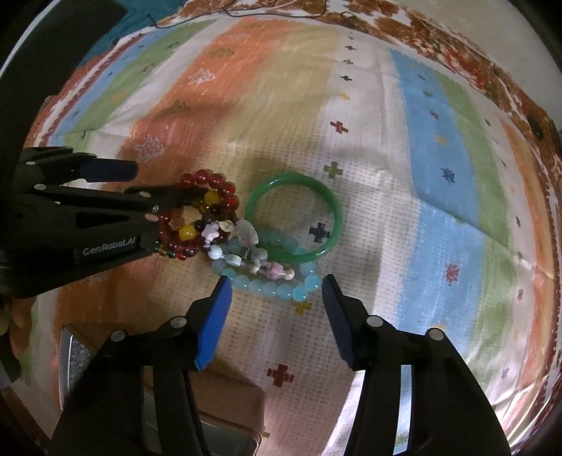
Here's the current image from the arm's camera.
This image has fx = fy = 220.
Q: From the camera, how far is the brown box at <228, 396>?
A. 121 millimetres B. 247 millimetres
A: A
Q: Depth of the red beads at <210, 180> from the viewer?
A. 172 millimetres B. 378 millimetres C. 829 millimetres D. 1818 millimetres
A: A
Q: So how far away from us is the surface at <229, 400> in this picture?
A. 77 millimetres B. 119 millimetres C. 33 millimetres D. 50 millimetres
A: B
Q: Would you say the surface at <387, 293> lies more than 300 millimetres from where the camera is?
A. No B. Yes
A: A
Q: Guess how far the surface at <383, 160> is from the lens.
A. 390 millimetres B. 185 millimetres
A: B
Q: Work out how far the brown box at <228, 396> is from the surface at <229, 400>. Roughly is fine.
A: 3 millimetres.
Q: I'm trying to tell which is farther from the camera, the surface at <361, 366> or the surface at <199, 101>.
A. the surface at <199, 101> B. the surface at <361, 366>
A: A
